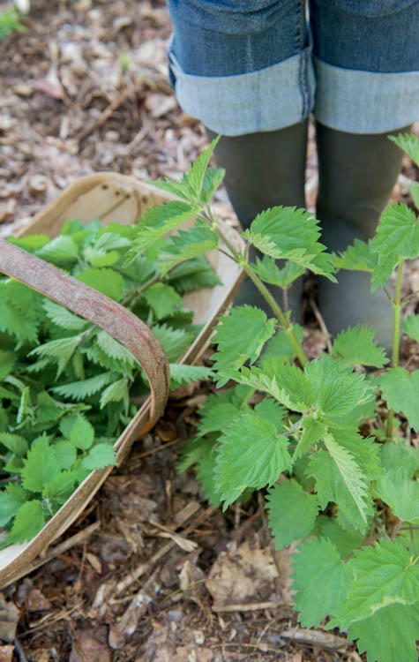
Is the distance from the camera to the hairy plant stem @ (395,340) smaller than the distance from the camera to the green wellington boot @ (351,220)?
Yes

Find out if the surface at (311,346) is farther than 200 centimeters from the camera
No

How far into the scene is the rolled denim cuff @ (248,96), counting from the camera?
Approx. 96.1 centimeters

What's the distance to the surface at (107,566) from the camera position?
Approx. 101.4 centimeters

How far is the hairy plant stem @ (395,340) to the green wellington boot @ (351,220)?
Approx. 26.2 centimeters

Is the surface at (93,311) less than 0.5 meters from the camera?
No

